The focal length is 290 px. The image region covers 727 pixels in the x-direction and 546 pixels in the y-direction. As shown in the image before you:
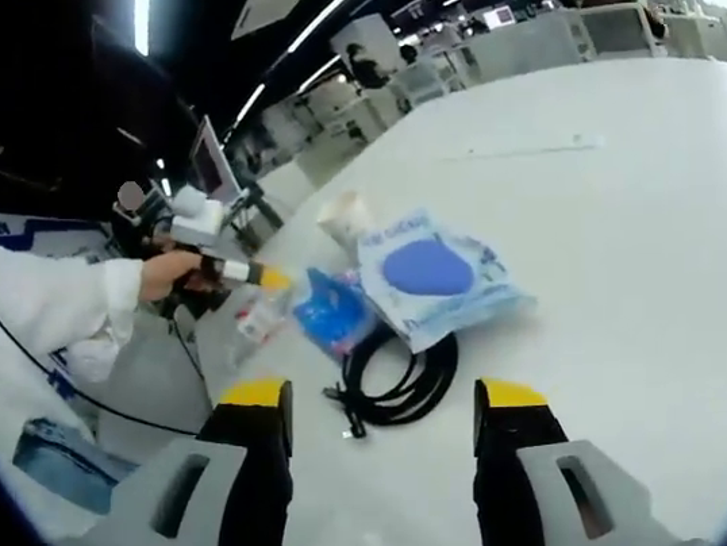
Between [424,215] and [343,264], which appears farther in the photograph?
[343,264]

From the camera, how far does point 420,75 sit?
8.103 feet

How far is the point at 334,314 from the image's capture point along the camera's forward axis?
1.029 ft

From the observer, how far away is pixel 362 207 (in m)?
0.37

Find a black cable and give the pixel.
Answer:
(395,377)

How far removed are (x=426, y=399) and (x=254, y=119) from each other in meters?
5.28

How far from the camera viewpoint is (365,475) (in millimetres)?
182

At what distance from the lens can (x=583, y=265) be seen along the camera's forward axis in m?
0.19

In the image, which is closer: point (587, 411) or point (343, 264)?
point (587, 411)

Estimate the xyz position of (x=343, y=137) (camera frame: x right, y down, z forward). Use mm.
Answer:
(-348, -2286, 4428)

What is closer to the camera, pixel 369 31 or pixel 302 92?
pixel 369 31

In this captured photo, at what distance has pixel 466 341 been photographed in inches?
8.74

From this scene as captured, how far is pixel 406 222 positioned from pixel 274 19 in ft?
13.17

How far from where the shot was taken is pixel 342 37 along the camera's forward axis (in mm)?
3225

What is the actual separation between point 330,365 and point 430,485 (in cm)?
17.1

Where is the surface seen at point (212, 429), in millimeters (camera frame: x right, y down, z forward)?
(-46, 48, 69)

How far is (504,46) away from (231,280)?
124.7 centimetres

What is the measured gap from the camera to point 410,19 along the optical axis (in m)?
2.48
